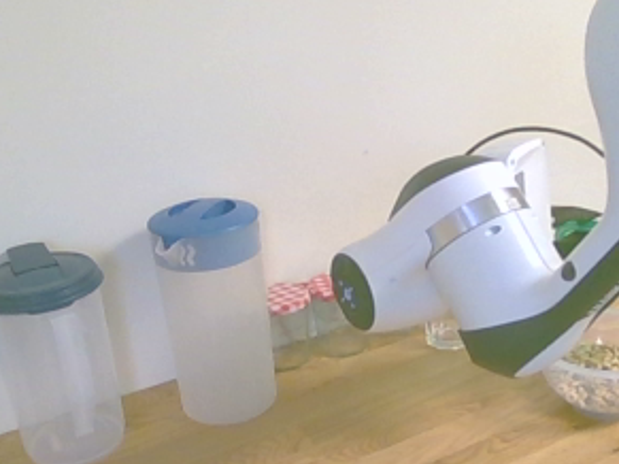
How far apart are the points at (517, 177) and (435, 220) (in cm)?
18.7
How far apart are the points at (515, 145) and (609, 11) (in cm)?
31.5
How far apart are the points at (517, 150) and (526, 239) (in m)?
0.179
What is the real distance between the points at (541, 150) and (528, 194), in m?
0.045
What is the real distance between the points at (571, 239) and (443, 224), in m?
0.280
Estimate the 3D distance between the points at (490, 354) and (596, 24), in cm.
24.9
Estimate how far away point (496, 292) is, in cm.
62.5
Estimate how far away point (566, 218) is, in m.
0.865
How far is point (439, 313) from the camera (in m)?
0.731
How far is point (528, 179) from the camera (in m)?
0.806
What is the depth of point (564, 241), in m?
0.868
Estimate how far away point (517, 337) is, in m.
0.615
